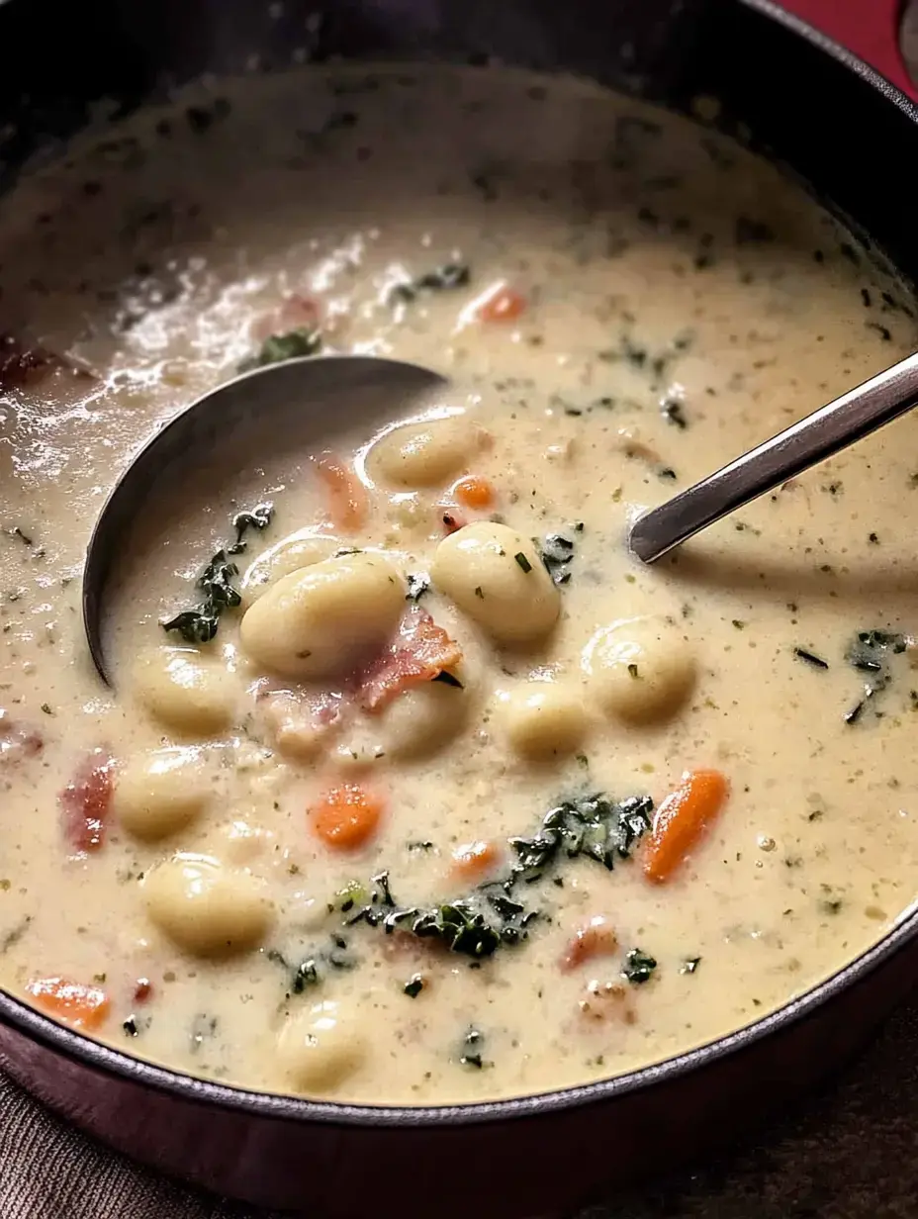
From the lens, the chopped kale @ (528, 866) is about 32.5 cm away.
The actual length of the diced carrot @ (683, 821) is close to 2.0 cm.
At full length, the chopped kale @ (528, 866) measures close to 5.1 cm.
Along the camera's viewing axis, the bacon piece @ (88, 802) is 33.2 cm out.
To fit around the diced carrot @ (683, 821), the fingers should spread 0.8 cm.
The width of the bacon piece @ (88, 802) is 0.8 cm.
